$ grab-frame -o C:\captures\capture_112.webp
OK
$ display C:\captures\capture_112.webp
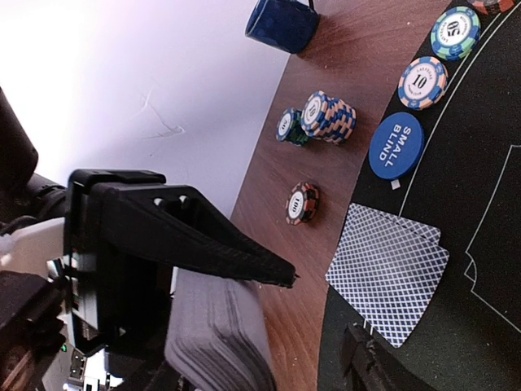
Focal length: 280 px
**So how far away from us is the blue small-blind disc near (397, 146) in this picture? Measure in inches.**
6.6

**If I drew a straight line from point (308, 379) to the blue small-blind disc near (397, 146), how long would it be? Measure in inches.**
7.7

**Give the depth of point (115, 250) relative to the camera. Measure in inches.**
4.3

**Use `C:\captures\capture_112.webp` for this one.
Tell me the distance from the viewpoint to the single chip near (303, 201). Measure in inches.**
10.0

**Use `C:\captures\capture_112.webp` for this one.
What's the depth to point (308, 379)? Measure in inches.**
7.5

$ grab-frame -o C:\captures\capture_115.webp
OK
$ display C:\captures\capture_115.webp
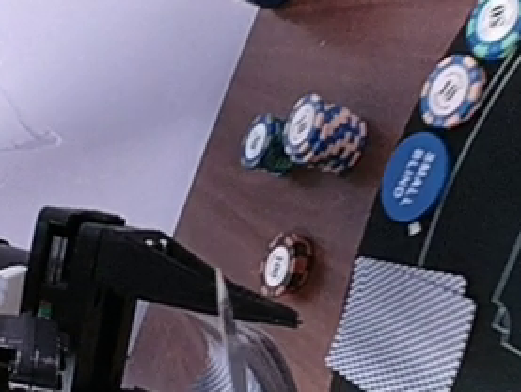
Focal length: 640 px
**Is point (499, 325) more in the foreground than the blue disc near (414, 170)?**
Yes.

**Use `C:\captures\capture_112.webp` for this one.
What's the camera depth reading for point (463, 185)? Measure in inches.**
4.7

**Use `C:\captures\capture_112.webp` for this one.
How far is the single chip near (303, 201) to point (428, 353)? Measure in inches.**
6.7

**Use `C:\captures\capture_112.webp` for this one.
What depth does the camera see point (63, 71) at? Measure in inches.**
15.1

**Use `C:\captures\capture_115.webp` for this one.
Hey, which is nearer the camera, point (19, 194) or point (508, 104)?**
point (508, 104)

